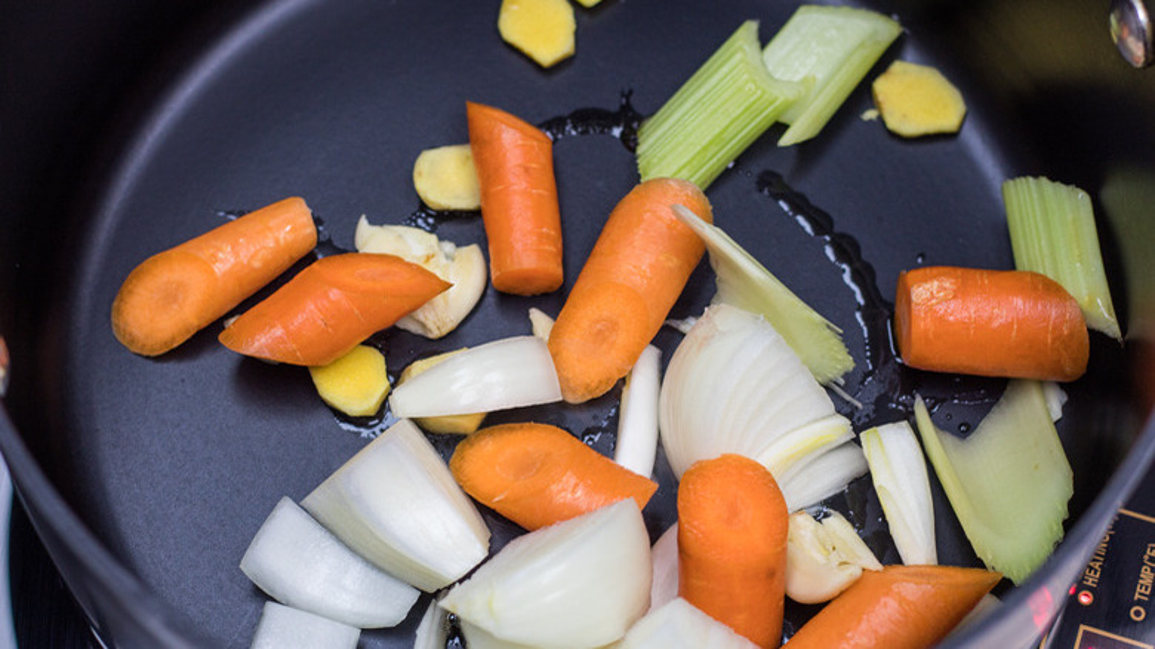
Prompt: Tell me the distance from the camera to the ginger slice at column 917, row 101. (in inches)
Response: 16.3 in

Prompt: distance camera the white onion piece at column 402, row 510
(in inches)
Response: 13.8 in

Prompt: the depth at pixel column 840, row 285 in inches?
Response: 15.6 in

Prompt: From where the camera is, is the peeled garlic clove at column 824, row 557 the more distant one compared to pixel column 113, row 117?
Response: Nope

Prompt: Looking at this photo, what's the depth of the orange carrot chunk at column 332, row 308 in inches?
Response: 14.3 in

Prompt: Find the distance between the ginger slice at column 917, row 101 and the peeled garlic clove at column 824, row 557. (in inches)
Response: 5.4 in

Prompt: Could you estimate how far the celery stalk piece at column 1006, row 479 is from the camera in inches?
Response: 14.5 in

Prompt: Checking: how far is pixel column 527, row 406 from my camera right now in inches?
Response: 14.8 in

